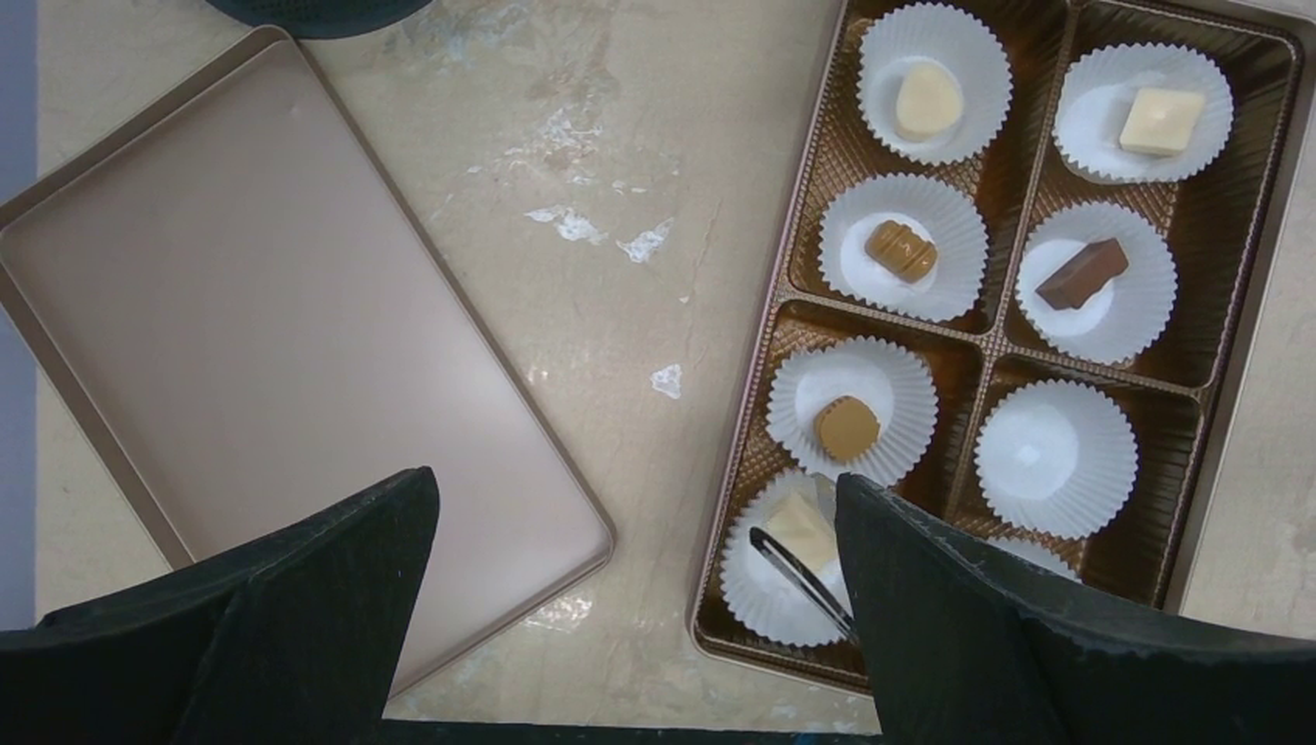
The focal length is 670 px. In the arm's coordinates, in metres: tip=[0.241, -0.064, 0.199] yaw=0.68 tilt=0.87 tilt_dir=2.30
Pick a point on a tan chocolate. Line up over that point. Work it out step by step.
Tan chocolate: pixel (897, 249)
Spot straight below the gripper: (668, 433)
Gap right in the picture ≈ 0.110 m
Gap up in the picture ≈ 0.091 m
Picture right, in the arm's axes = (cos(yaw), sin(yaw)) = (cos(0.68), sin(0.68)) = (0.778, 0.629)
Picture up, in the arm's axes = (-sin(yaw), cos(yaw)) = (-0.629, 0.778)
Move = gap right · picture right + gap up · picture up = 0.110 · (0.778, 0.629) + 0.091 · (-0.629, 0.778) = (0.028, 0.140) m
Goal = tip + move = (0.241, -0.064) + (0.028, 0.140) = (0.269, 0.076) m
Distance to move = √(0.028² + 0.140²) = 0.143 m
Lined up to begin with (within 0.02 m)? 0.143 ≥ 0.02, so no
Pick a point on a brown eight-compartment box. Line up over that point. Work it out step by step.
Brown eight-compartment box: pixel (1217, 213)
Spot straight below the gripper: (668, 433)
Gap right in the picture ≈ 0.250 m
Gap up in the picture ≈ 0.105 m
Picture right, in the arm's axes = (cos(yaw), sin(yaw)) = (cos(0.68), sin(0.68)) = (0.778, 0.629)
Picture up, in the arm's axes = (-sin(yaw), cos(yaw)) = (-0.629, 0.778)
Move = gap right · picture right + gap up · picture up = 0.250 · (0.778, 0.629) + 0.105 · (-0.629, 0.778) = (0.128, 0.239) m
Goal = tip + move = (0.241, -0.064) + (0.128, 0.239) = (0.369, 0.175) m
Distance to move = √(0.128² + 0.239²) = 0.271 m
Lined up to begin with (within 0.02 m)? 0.271 ≥ 0.02, so no
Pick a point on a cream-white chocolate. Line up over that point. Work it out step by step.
Cream-white chocolate: pixel (1167, 109)
Spot straight below the gripper: (668, 433)
Gap right in the picture ≈ 0.230 m
Gap up in the picture ≈ 0.154 m
Picture right, in the arm's axes = (cos(yaw), sin(yaw)) = (cos(0.68), sin(0.68)) = (0.778, 0.629)
Picture up, in the arm's axes = (-sin(yaw), cos(yaw)) = (-0.629, 0.778)
Move = gap right · picture right + gap up · picture up = 0.230 · (0.778, 0.629) + 0.154 · (-0.629, 0.778) = (0.082, 0.264) m
Goal = tip + move = (0.241, -0.064) + (0.082, 0.264) = (0.323, 0.200) m
Distance to move = √(0.082² + 0.264²) = 0.276 m
Lined up to begin with (within 0.02 m)? 0.276 ≥ 0.02, so no
